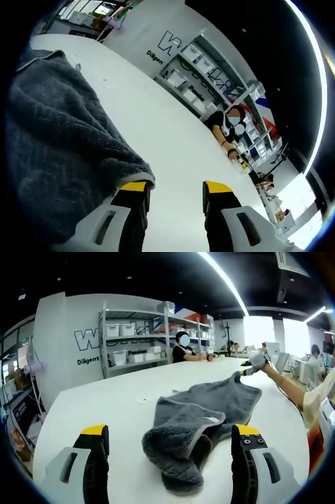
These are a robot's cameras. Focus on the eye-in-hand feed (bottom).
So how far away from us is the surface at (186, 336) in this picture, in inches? 69
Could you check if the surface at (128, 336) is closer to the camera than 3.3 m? Yes
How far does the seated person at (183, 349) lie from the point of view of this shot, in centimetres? 163
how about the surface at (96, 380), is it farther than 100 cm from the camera Yes
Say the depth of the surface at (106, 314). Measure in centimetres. 173
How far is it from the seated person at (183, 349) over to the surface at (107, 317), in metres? 1.86
